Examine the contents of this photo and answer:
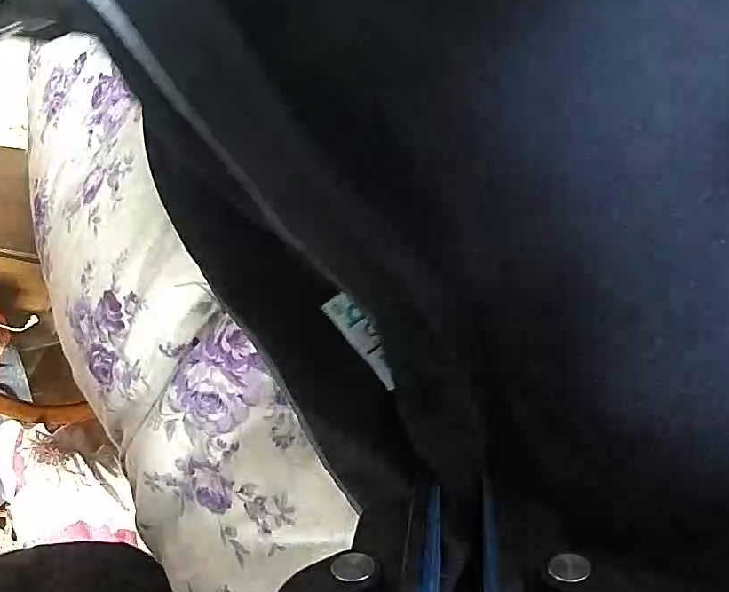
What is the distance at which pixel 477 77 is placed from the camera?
3.71 inches

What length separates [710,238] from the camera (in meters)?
0.078

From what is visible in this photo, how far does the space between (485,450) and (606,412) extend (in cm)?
2.5

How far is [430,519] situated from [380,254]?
5.0 cm

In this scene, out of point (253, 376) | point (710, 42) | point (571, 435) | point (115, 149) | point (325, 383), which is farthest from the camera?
point (115, 149)

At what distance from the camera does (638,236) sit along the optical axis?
85 mm

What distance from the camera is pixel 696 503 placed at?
0.083 metres

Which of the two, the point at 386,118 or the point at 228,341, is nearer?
the point at 386,118

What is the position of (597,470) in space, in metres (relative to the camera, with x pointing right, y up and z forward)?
(0.043, -0.033, 0.093)

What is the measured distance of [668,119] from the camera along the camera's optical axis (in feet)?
0.259

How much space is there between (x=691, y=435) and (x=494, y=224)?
0.175ft

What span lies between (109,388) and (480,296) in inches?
6.02

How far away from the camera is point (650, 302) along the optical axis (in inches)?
3.34

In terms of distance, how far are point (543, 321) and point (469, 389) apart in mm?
20

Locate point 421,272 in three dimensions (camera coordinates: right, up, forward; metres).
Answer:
(0.011, 0.005, 0.105)

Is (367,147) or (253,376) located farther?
(253,376)

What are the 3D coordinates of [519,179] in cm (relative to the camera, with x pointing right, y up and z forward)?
(2.7, 2.1, 9.4)

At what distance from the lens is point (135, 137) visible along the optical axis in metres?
0.191

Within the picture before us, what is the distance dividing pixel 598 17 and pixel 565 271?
0.155 ft

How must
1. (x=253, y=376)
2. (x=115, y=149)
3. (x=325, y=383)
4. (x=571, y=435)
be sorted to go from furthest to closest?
(x=115, y=149) > (x=253, y=376) > (x=325, y=383) > (x=571, y=435)

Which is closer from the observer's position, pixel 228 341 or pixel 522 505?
pixel 522 505

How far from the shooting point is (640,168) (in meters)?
0.083

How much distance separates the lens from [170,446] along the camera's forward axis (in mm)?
171
